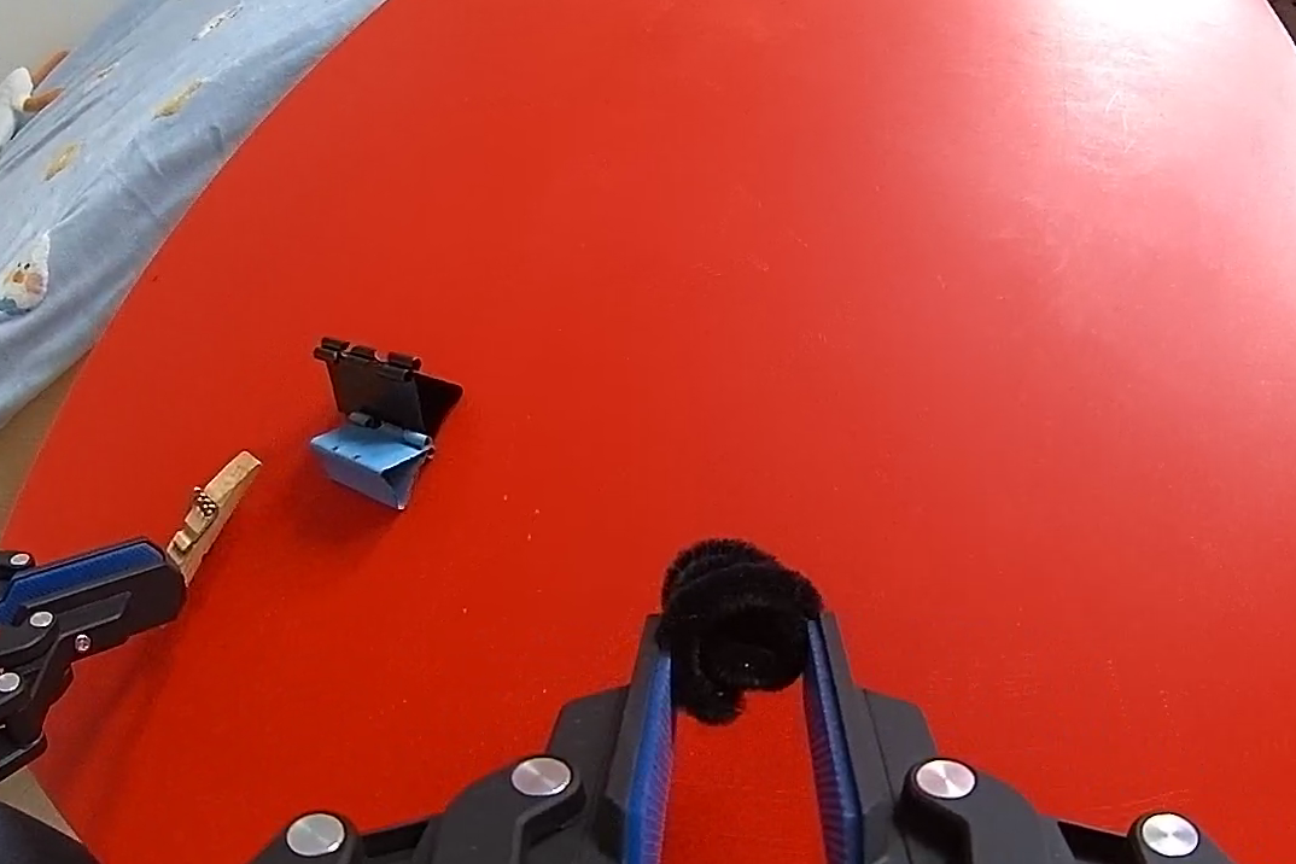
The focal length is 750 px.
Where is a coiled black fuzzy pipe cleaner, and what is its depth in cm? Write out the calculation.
Location: (737, 626)
Edges: (661, 632), (807, 632)
Size in the image = 807 − 661 = 146 px
Real size ≈ 2.3 cm
Distance = focal length × real size ÷ size in the image = 750 × 2.3 ÷ 146 = 11.8 cm
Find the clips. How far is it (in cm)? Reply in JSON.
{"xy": [378, 427], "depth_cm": 19.2}
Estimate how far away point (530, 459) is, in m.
0.186
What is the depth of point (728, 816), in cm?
13.6
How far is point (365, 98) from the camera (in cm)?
30.8
